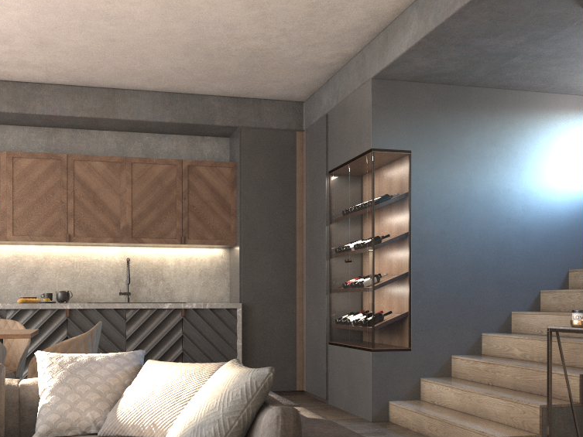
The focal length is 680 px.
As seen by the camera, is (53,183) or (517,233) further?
(53,183)

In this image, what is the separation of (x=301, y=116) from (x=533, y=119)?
2318 mm

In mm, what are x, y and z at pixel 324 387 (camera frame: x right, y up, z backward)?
(319, -1593, -6362)

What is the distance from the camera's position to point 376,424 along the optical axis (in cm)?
528

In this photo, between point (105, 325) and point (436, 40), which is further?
point (105, 325)

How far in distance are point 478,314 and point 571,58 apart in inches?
81.2

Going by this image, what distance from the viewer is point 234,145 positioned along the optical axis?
7.34 meters

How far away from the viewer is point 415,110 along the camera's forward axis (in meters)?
5.78

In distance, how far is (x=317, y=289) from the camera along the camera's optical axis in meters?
6.67

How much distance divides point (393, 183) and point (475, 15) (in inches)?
59.9

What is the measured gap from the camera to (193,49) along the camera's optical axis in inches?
230

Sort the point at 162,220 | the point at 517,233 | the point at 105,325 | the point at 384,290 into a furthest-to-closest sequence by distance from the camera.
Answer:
1. the point at 162,220
2. the point at 105,325
3. the point at 517,233
4. the point at 384,290

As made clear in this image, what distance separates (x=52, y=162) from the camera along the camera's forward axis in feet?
21.9

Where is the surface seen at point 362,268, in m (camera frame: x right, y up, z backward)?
(0.59, -0.41, -5.71)

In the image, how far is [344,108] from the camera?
6.23 metres

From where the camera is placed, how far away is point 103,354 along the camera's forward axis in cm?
314

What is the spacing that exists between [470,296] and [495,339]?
0.41 meters

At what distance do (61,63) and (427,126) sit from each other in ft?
10.5

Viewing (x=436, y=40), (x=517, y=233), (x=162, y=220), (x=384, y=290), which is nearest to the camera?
(x=436, y=40)

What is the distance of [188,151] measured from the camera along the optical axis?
7432mm

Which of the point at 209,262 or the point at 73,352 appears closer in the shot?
the point at 73,352

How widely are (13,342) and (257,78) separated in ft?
10.7

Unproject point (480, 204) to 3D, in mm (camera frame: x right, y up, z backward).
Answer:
(1571, 106, -5862)
